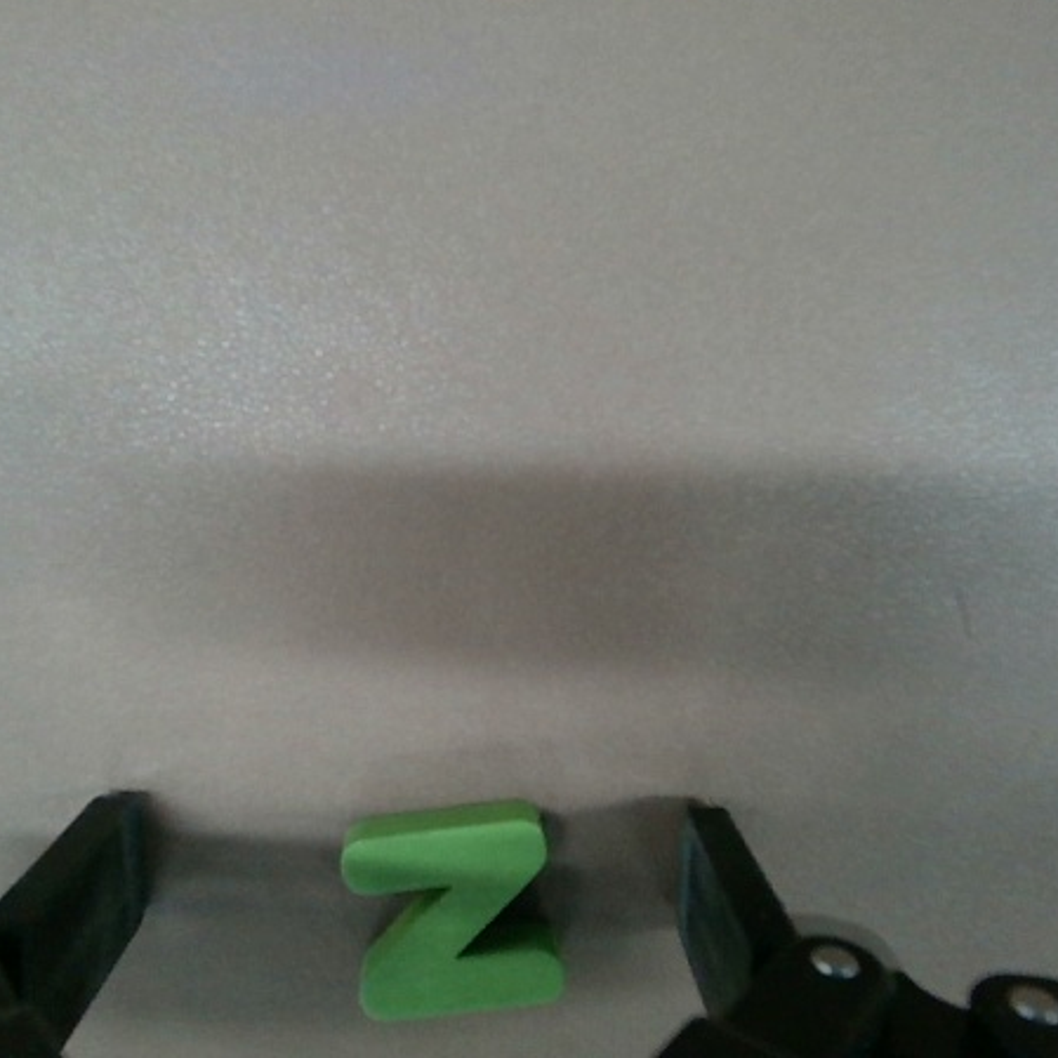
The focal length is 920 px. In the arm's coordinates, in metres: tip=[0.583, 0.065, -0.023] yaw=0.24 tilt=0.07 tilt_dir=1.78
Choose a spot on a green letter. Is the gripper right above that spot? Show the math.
Green letter: pixel (444, 962)
Spot straight below the gripper: (411, 847)
Gap right in the image ≈ 0.006 m
Gap up in the image ≈ -0.009 m
Image right, in the arm's axes = (cos(yaw), sin(yaw)) = (cos(0.24), sin(0.24)) = (0.971, 0.238)
Image up, in the arm's axes = (-sin(yaw), cos(yaw)) = (-0.238, 0.971)
Move = gap right * image right + gap up * image up = 0.006 * (0.971, 0.238) + (-0.009) * (-0.238, 0.971) = (0.008, -0.007) m
New position = tip + move = (0.583, 0.065) + (0.008, -0.007) = (0.591, 0.058) m
Distance to move = sqrt(0.008^2 + (-0.007)^2) = 0.011 m
Lined up (within 0.02 m)? 0.011 < 0.02, so yes
